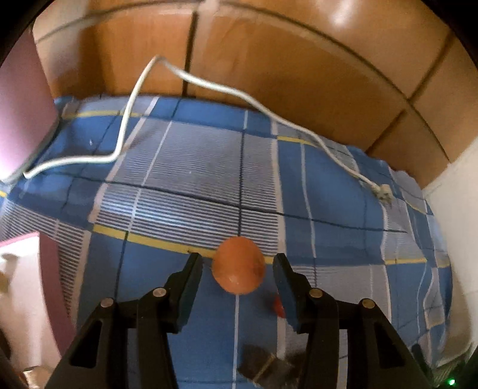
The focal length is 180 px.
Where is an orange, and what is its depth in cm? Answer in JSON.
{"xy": [239, 269], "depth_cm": 11.3}
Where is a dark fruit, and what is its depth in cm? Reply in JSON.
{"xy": [263, 364], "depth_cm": 10.9}
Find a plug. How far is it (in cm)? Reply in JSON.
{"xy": [384, 191], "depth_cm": 23.5}
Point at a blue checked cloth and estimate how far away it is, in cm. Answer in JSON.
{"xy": [191, 168], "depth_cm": 17.8}
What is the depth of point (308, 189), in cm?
20.7
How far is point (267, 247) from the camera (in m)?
0.161
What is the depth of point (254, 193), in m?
0.185
